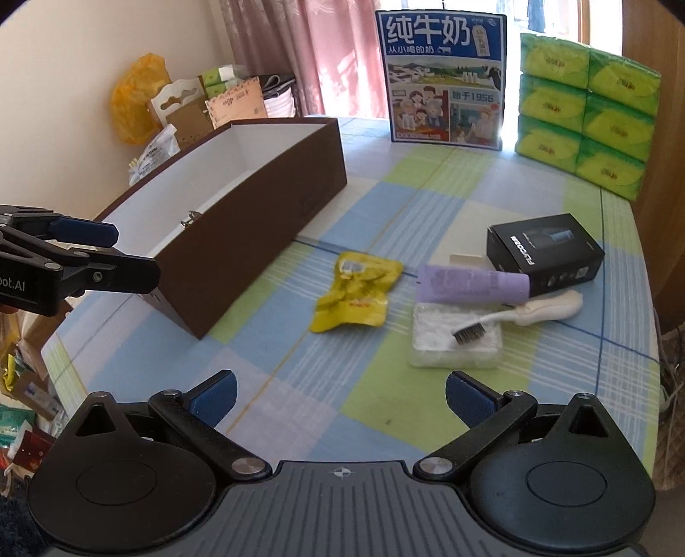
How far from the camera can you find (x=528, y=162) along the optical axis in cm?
48.2

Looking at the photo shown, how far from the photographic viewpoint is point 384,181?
1.624 feet

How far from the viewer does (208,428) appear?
71mm

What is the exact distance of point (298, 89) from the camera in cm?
144.0

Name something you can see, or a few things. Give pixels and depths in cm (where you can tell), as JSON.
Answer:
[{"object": "black box", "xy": [546, 251], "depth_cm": 28.2}, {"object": "purple tube", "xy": [471, 284], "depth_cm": 27.4}, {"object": "clear case", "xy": [452, 345]}, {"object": "brush", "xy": [526, 315], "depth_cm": 25.5}, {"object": "yellow snack bag", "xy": [355, 295], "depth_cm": 32.5}]

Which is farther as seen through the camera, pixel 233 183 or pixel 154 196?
pixel 233 183

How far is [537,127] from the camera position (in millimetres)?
438

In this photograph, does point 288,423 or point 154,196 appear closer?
point 288,423

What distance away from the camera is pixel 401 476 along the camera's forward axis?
0.06m

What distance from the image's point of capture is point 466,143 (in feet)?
1.77

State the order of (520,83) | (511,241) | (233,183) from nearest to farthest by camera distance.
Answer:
(511,241) < (520,83) < (233,183)

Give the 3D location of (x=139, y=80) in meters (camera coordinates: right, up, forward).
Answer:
(-0.980, 1.061, 1.113)

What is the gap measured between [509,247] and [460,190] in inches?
7.41

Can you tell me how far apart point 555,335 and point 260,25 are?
6.549ft

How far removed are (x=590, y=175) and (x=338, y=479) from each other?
628 mm

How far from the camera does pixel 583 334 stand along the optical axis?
0.841 ft

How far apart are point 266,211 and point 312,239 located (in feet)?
0.26

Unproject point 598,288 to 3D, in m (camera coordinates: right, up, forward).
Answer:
(0.311, 0.005, 0.285)
